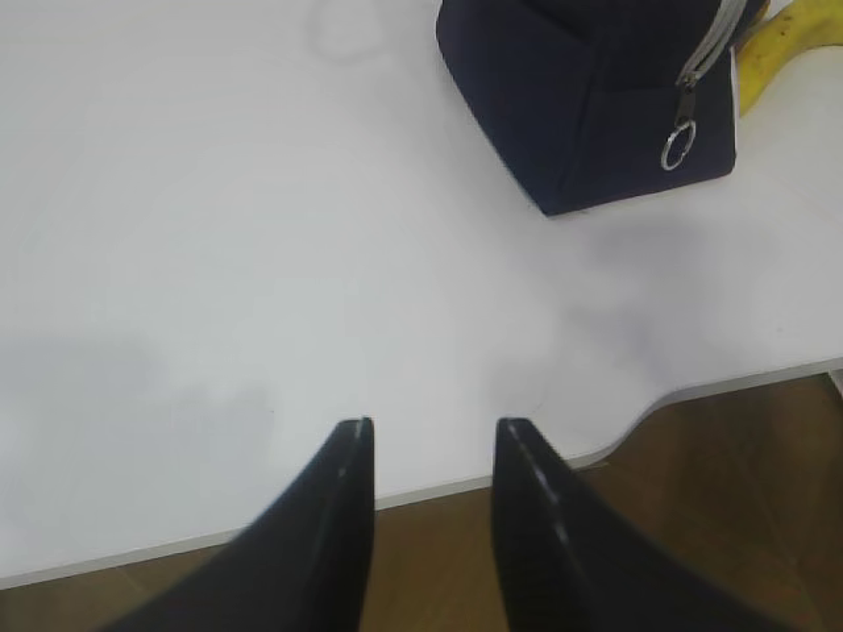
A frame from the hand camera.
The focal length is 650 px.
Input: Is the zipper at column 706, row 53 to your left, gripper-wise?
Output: no
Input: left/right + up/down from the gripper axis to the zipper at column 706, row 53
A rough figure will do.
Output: 15 centimeters right, 7 centimeters up
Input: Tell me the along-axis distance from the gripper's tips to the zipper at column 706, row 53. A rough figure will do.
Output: about 28 centimeters
